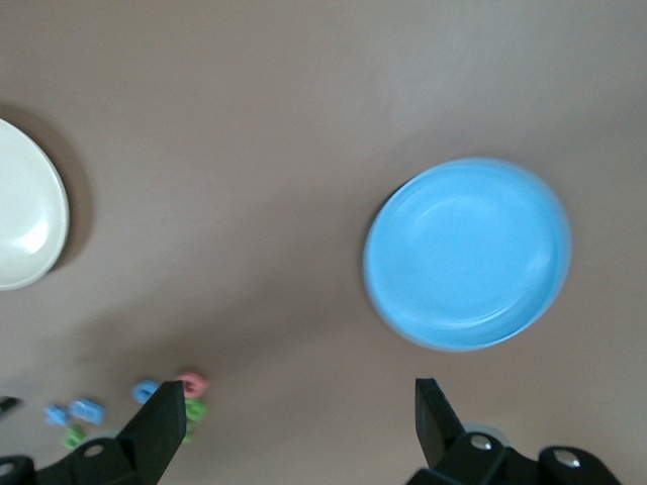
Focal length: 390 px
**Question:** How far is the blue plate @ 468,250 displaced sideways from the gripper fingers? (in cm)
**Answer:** 16 cm to the right.

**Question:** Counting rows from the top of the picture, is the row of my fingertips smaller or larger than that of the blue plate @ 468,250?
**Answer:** The row number is larger for the fingertips.

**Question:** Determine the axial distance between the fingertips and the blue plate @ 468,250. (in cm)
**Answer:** 25 cm more.

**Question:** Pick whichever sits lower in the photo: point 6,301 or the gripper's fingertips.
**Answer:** In the photo, the gripper's fingertips appear lower than point 6,301.

